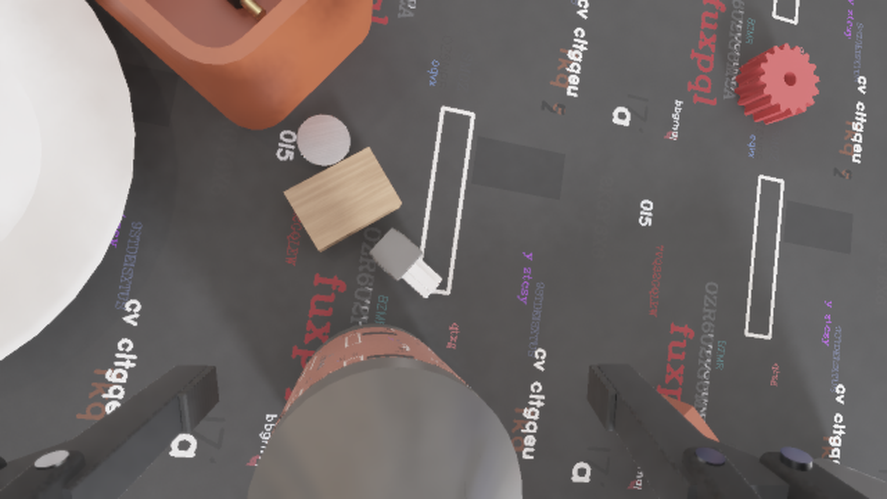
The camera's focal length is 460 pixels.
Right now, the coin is 130 mm from the gripper tips.
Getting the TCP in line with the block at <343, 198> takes 32 mm left and 42 mm up.
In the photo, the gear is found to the right of the gripper.
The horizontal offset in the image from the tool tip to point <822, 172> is 233 mm right.
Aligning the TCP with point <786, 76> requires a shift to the right.
